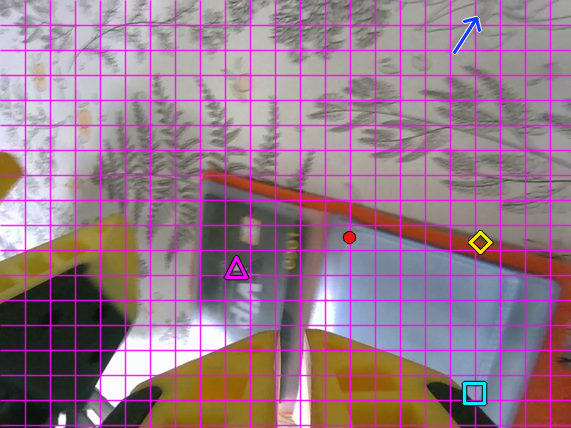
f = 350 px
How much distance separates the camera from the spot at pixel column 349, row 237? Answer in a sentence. The camera depth at the spot at pixel column 349, row 237 is 12.8 centimeters.
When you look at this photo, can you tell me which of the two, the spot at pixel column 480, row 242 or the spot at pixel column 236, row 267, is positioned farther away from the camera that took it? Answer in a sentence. Of the spot at pixel column 480, row 242 and the spot at pixel column 236, row 267, the camera is farther from the spot at pixel column 236, row 267.
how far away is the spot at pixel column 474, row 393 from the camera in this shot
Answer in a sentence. The camera is separated from the spot at pixel column 474, row 393 by 11.4 centimeters.
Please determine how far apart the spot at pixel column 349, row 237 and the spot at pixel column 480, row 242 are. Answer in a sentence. The distance separating the spot at pixel column 349, row 237 and the spot at pixel column 480, row 242 is roughly 4.3 centimeters.
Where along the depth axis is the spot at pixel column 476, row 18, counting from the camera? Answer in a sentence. Seen from the camera, the spot at pixel column 476, row 18 lies at a depth of 10.2 centimeters.
